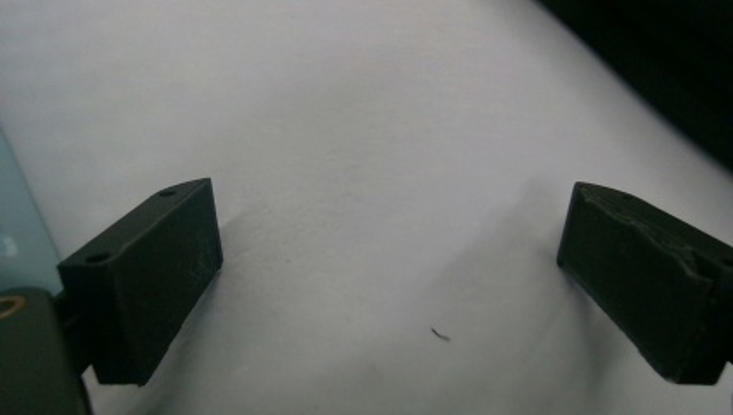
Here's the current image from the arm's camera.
Say the depth of the spot at (538, 73). No need to be exact. Write numbers in words.
One hundred twenty-six millimetres
Say the depth of the spot at (170, 170). No need to be exact. Write numbers in words.
One hundred eight millimetres
Say the depth of the spot at (362, 334). No need to be exact. Write numbers in words.
Ninety millimetres
